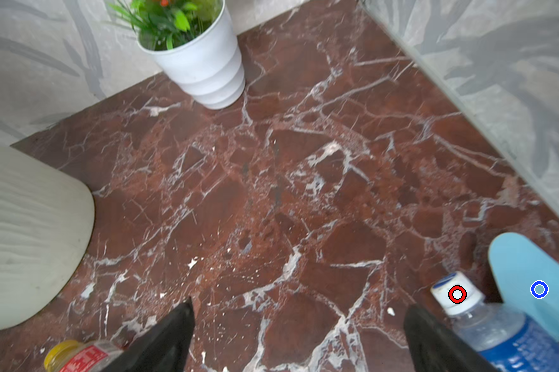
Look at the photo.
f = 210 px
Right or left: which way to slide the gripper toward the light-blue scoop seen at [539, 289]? right
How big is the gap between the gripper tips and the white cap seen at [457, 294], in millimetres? 160 mm
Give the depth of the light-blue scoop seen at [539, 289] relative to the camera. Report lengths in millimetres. 196 mm
